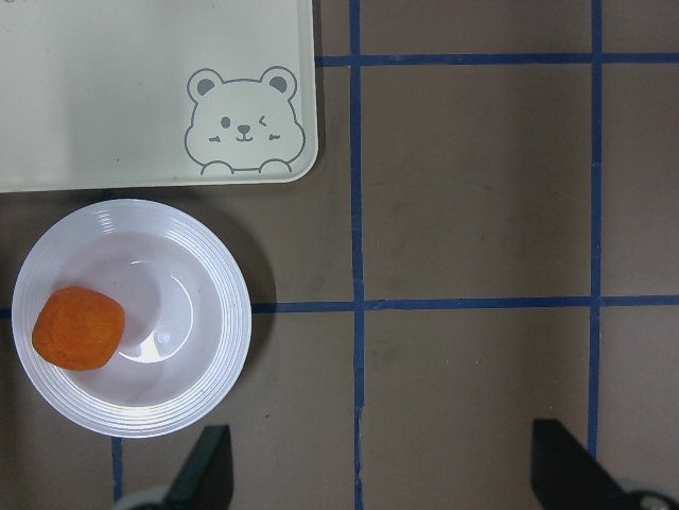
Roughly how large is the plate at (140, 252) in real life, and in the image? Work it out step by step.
Physical size ≈ 22.2 cm
Opposite edges: (12, 318), (250, 318)
Size in the image = 250 - 12 = 238 px
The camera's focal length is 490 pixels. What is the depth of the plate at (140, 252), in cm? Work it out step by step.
Depth = focal length · physical size / size in the image = 490 · 22.2 / 238 = 45.7 cm
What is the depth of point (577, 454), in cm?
12.4
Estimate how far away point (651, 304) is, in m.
0.49
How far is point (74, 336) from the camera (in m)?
0.42
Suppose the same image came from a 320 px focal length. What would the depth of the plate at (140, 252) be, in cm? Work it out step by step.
Depth = focal length · physical size / size in the image = 320 · 22.2 / 238 = 29.8 cm
